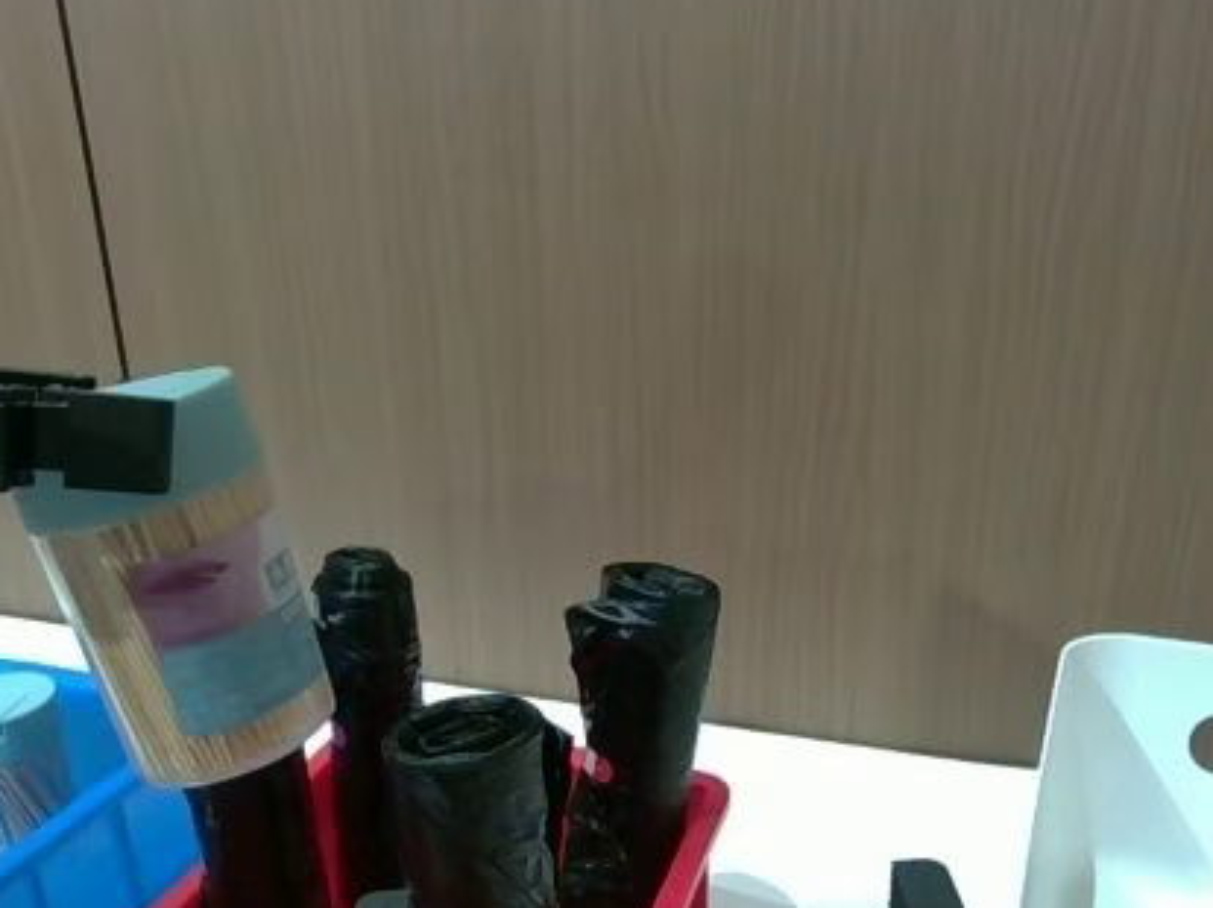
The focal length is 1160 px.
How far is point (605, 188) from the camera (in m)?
0.561
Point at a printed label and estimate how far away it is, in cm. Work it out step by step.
Position in the image: (227, 619)
Edge pixels: (199, 545), (263, 712)
Span in pixels = sqrt((263 - 199)^2 + (712 - 545)^2) = 179 px
Real span: about 3.8 cm
Depth = focal length * real span / span in pixels = 1160 * 3.8 / 179 = 24.6 cm
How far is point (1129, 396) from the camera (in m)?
0.517
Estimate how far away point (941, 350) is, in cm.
53.7
